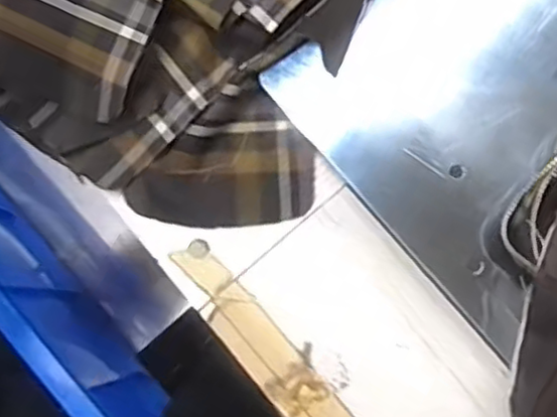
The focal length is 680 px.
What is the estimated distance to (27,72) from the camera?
0.42m

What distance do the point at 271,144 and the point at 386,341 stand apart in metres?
0.14

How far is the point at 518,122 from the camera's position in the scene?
0.44 metres

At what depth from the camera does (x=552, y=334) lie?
0.32 meters

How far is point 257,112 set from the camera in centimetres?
42.5

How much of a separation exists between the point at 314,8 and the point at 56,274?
0.49 m

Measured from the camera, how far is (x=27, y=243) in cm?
76.4

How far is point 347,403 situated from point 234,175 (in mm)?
149

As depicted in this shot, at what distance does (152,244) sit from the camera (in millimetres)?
417

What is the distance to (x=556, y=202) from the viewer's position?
1.079ft

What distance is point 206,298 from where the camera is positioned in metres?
0.41

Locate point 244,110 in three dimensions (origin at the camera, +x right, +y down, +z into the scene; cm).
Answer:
(-2.0, -6.1, 42.1)

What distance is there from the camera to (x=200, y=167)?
1.371 ft

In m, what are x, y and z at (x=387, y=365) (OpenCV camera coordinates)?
(0.064, 0.090, 0.396)

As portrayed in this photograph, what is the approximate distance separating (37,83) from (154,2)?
9.0cm

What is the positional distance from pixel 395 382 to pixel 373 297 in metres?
0.05

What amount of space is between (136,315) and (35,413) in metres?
0.13

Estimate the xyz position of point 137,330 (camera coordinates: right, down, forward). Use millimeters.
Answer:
(-150, 131, 767)
